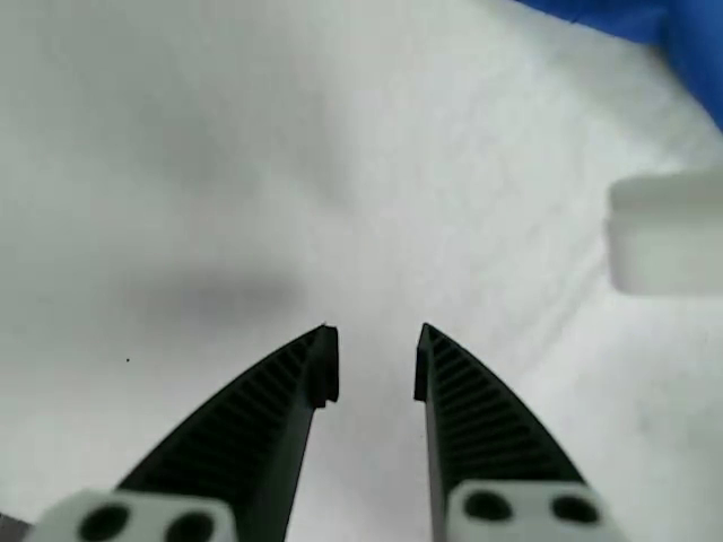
**Question:** When you look at this picture and think about how far things are from the camera, which would you say is nearer, the blue shirt located at 678,33 or the spot at pixel 568,321? Use a full sentence.
**Answer:** The nearer to the camera, of the blue shirt located at 678,33 and the spot at pixel 568,321, is the blue shirt located at 678,33.

**Question:** When you look at this picture and think about how far things are from the camera, which would you say is nearer, the spot at pixel 486,324 or the spot at pixel 259,69? Use a full sentence.
**Answer:** The nearer to the camera, of the spot at pixel 486,324 and the spot at pixel 259,69, is the spot at pixel 259,69.

**Question:** How far is the spot at pixel 546,232 from where the picture was taken? (in mm) Use a full sentence.
**Answer:** The depth of the spot at pixel 546,232 is 153 mm.

**Question:** Find the distance between the spot at pixel 73,288 and the camera. (in mm) Use a full sentence.
**Answer:** The spot at pixel 73,288 lies at roughly 164 mm from the camera.

**Question:** Could you work out the distance between the blue shirt located at 678,33 and the spot at pixel 73,288? (in mm) Use a full sentence.
**Answer:** Measured in 3D, the distance from the blue shirt located at 678,33 to the spot at pixel 73,288 is 184 mm.

**Question:** Depth of the spot at pixel 593,290 from the viewer? (in mm) Use a full sentence.
**Answer:** The distance from the camera to the spot at pixel 593,290 is 160 mm.

**Question:** For this image, determine the depth of the spot at pixel 586,164. (in mm) Use a full sentence.
**Answer:** The camera sees the spot at pixel 586,164 at a depth of 146 mm.

